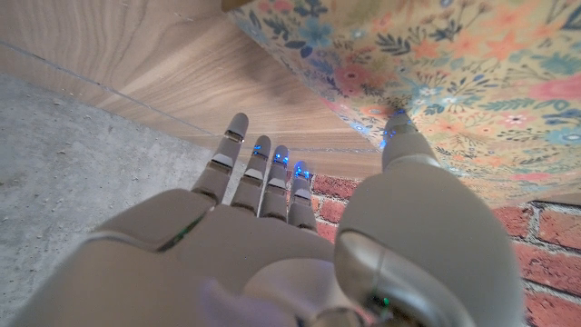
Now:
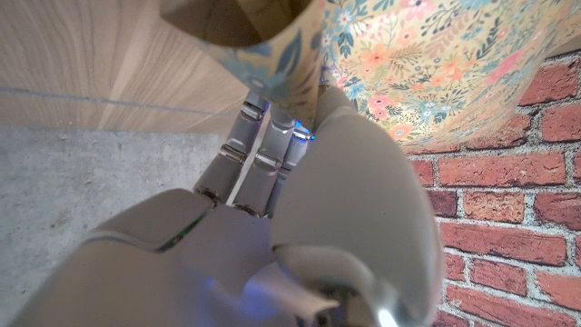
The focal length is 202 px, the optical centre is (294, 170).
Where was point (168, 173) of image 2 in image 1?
[147, 170]
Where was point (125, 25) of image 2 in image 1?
[158, 54]
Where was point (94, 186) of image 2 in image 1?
[66, 158]
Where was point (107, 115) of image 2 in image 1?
[110, 101]
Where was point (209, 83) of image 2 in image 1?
[216, 113]
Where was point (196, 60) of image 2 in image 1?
[213, 94]
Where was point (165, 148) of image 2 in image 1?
[154, 145]
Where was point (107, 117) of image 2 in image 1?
[110, 102]
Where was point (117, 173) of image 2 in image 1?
[95, 154]
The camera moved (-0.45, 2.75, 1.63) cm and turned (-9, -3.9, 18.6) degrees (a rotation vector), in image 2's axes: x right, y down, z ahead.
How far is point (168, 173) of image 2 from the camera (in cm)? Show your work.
In image 1: (147, 170)
Lens distortion: small
Without the rotation = (147, 170) rotated by (9, 3.9, -18.6) degrees = (170, 182)
Shift in y = 182 - 173 = 9 px, too small to triangulate
Depth: about 58.3 cm
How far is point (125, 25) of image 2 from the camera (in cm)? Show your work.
In image 1: (158, 54)
Lens distortion: small, but non-square pixels can throw off triangulation
Depth: about 17.6 cm
